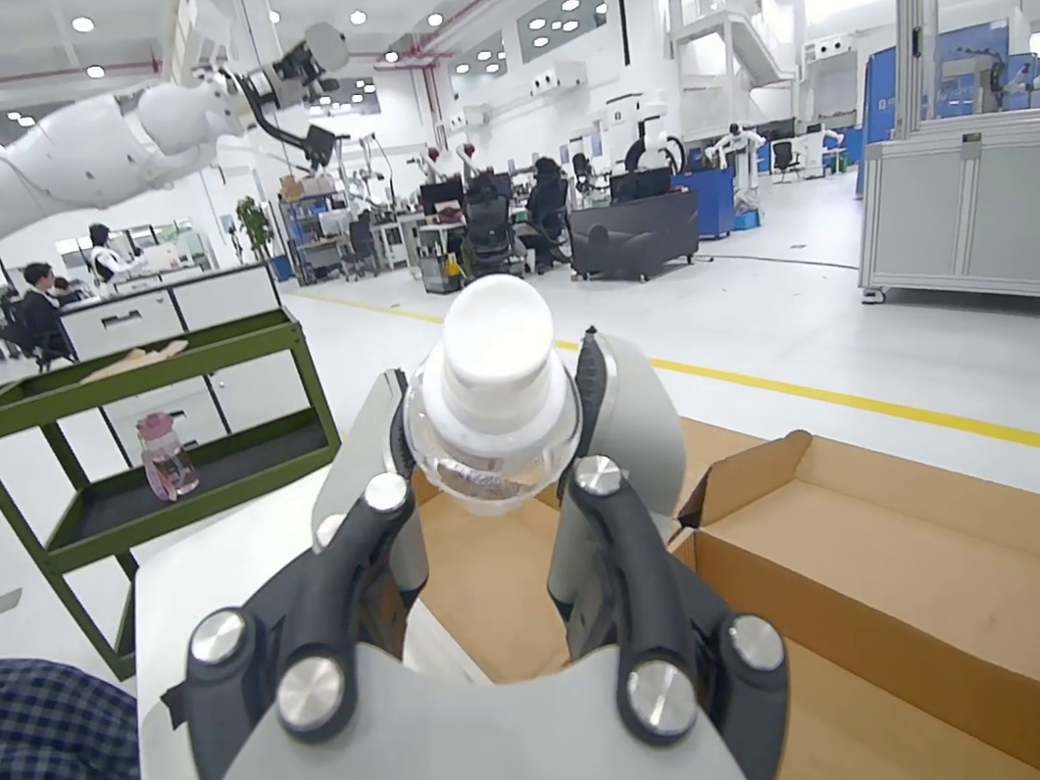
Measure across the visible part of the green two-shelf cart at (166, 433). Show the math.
Actual size ~ 69.7 cm
Edges: (28, 552), (296, 322)
Size in pixels = sqrt((296 - 28)**2 + (552 - 322)**2) = 353 px
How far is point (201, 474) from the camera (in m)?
1.217
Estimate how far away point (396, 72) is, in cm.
634.1
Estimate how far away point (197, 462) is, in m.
1.265
